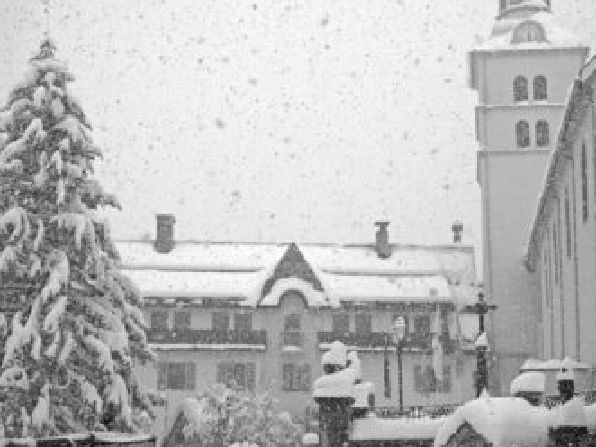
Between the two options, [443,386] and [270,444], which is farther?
[443,386]

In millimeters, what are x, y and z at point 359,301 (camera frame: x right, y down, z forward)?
(3817, 4867, 63128)

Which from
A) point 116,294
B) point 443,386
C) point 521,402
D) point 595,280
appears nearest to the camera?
point 521,402

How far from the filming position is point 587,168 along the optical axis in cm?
3428

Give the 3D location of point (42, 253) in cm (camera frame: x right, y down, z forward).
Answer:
(-630, 73, 2537)

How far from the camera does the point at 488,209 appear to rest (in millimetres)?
58757

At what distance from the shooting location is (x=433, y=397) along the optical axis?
60.1 m

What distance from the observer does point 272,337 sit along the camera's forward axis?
61.9 m

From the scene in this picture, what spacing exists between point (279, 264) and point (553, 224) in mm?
22912

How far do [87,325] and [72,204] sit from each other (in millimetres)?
3129

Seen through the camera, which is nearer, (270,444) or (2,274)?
(2,274)

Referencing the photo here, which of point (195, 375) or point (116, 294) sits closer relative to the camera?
point (116, 294)

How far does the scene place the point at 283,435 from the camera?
173 ft

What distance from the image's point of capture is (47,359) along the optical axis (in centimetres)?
2443

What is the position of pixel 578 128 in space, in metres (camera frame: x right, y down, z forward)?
(10.17, -3.42, 36.27)

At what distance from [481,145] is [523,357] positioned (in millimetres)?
12767

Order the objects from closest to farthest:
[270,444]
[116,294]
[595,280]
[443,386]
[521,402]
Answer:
[521,402], [116,294], [595,280], [270,444], [443,386]

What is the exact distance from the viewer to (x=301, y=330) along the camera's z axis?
62.1m

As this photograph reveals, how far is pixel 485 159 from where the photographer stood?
59.3m

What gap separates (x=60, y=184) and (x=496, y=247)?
36.7 m

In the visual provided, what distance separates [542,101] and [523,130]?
2.02 meters

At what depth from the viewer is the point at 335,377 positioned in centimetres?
2723

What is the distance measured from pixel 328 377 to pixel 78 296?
694cm
